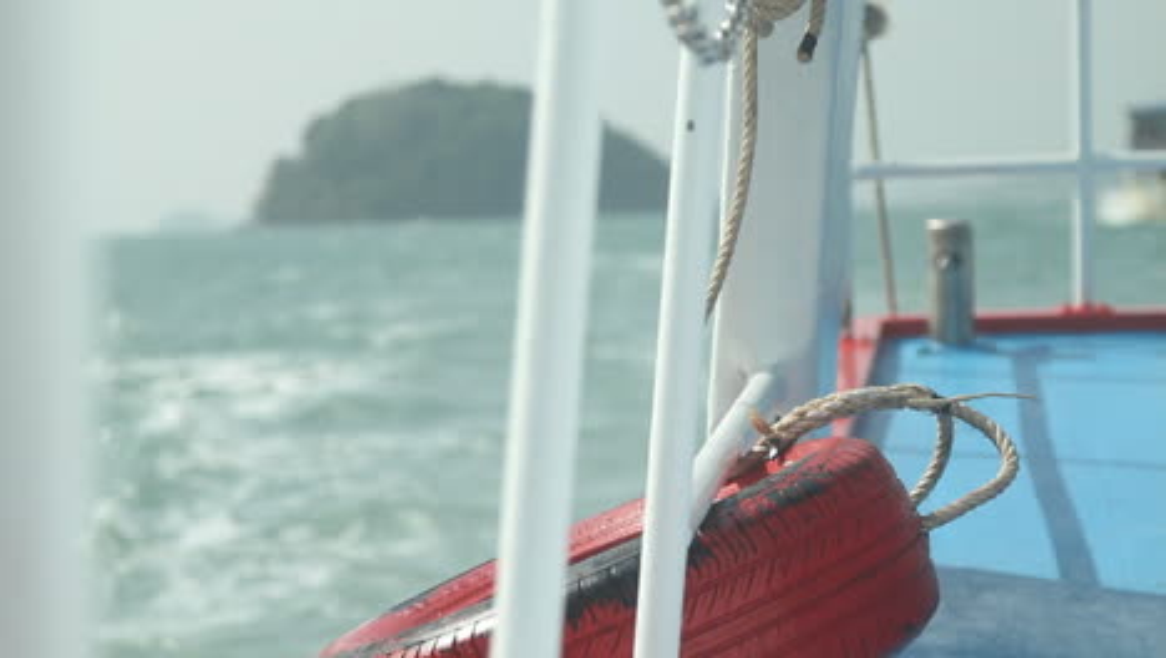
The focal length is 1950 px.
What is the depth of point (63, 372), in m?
0.876
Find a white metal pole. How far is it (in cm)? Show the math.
Position in the image: (731, 442)
Endpoints: (688, 527), (771, 372)
Size in the image = sqrt((771 - 688)**2 + (527 - 372)**2) = 176 px
True size ~ 17.0 cm
Distance from the camera = focal length * true size / size in the image = 1950 * 17.0 / 176 = 188.4 cm
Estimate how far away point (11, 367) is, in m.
0.871
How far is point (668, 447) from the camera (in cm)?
144.8
